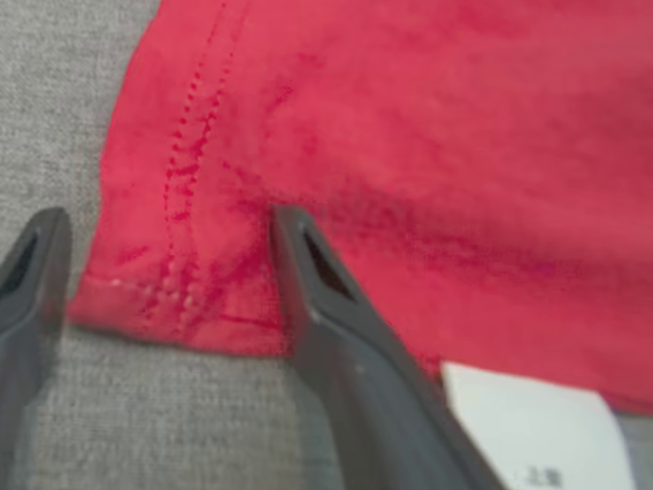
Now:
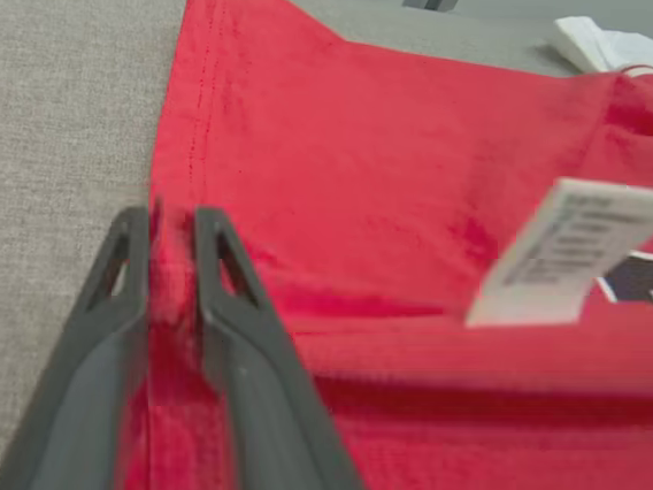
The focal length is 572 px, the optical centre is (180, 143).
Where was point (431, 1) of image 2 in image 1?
out of view
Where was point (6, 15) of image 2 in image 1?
out of view
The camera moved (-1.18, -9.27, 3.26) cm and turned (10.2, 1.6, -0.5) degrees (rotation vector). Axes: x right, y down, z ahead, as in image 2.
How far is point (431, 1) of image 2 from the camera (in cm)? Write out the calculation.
Match in image 1: out of view, so can't triangulate
Depth by eye ≈ 60.6 cm
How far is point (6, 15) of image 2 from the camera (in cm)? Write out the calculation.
Match in image 1: out of view, so can't triangulate
Depth by eye ≈ 24.5 cm
